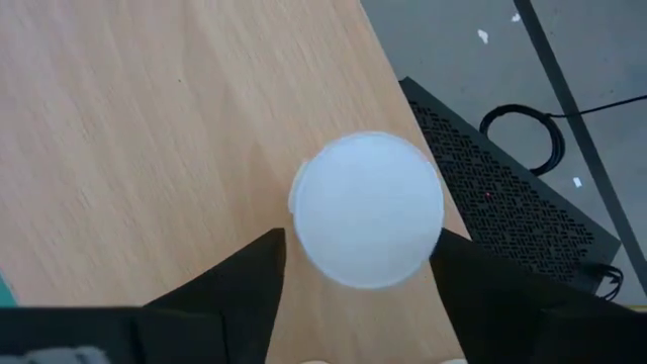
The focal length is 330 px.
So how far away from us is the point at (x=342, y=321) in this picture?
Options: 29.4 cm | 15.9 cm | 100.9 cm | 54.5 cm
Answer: 15.9 cm
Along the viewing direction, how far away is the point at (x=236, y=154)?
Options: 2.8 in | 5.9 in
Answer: 5.9 in
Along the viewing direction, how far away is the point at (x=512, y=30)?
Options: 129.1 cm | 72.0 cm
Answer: 129.1 cm
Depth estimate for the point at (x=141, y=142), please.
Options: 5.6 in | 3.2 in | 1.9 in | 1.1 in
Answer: 5.6 in
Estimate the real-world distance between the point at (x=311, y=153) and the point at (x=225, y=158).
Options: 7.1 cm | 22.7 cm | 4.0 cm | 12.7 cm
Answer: 4.0 cm
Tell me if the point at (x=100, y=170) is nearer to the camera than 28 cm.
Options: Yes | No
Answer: Yes
